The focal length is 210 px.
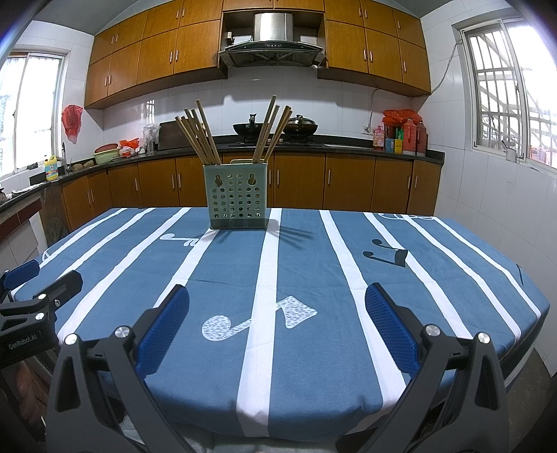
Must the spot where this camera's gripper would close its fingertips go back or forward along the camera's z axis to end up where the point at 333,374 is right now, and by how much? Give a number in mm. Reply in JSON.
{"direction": "forward", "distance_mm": 35}

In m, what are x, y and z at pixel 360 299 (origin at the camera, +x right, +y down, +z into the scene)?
(0.113, 0.097, 0.263)

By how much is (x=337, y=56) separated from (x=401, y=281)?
189.7cm

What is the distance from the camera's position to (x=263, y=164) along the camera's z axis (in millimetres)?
414

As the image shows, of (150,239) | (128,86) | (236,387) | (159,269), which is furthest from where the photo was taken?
(128,86)

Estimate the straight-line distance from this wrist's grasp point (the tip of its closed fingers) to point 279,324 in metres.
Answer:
0.12

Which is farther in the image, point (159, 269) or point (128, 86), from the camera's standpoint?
point (128, 86)

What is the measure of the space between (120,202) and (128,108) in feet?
3.88

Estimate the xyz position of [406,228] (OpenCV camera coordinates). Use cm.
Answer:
(34.6, 0.2, 49.9)

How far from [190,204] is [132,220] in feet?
3.77

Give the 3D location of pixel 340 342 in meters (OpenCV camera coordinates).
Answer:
(0.068, 0.125, 0.202)

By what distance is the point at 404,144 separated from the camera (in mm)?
1696

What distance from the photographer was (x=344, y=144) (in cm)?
199.1

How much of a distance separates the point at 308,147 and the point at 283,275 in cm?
137.7

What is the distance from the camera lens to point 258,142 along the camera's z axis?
374mm

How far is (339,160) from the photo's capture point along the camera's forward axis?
152.2 cm

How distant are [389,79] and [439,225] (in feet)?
5.59

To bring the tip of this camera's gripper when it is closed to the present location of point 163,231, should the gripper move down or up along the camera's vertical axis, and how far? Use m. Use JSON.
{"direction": "up", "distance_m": 0.028}

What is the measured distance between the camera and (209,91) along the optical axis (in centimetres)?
175.6

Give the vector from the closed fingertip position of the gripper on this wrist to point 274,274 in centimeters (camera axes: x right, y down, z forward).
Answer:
(-0.6, 3.4, 19.2)

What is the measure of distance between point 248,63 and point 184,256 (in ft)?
6.68

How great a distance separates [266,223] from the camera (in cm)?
47.7

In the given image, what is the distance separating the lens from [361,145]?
1992 millimetres

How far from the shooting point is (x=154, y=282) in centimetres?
28.2

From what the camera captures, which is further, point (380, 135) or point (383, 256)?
point (380, 135)

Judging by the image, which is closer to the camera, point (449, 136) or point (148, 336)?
point (148, 336)

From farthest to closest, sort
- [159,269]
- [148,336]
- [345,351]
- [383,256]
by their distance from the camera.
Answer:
[383,256], [159,269], [345,351], [148,336]
